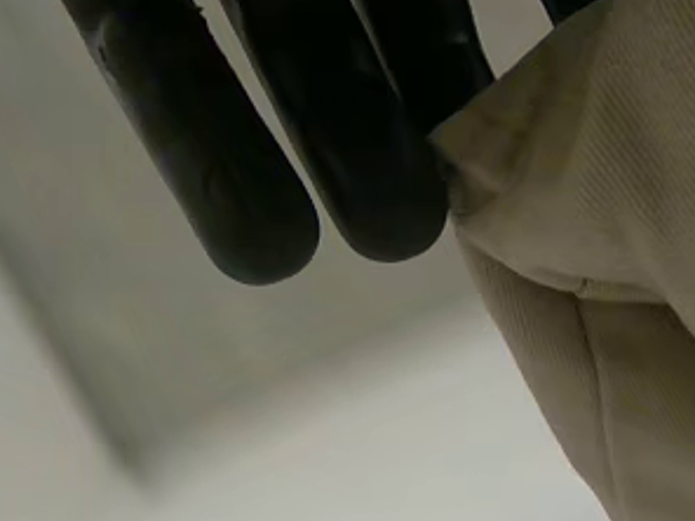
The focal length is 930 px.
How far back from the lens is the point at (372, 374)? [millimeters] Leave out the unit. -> 667
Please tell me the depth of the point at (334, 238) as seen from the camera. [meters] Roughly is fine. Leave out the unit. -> 0.73
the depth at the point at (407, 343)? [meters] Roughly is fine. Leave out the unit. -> 0.69
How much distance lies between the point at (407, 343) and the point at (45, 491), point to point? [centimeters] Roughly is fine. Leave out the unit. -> 27
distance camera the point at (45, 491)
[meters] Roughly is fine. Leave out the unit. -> 0.66
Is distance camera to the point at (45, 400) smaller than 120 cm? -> yep
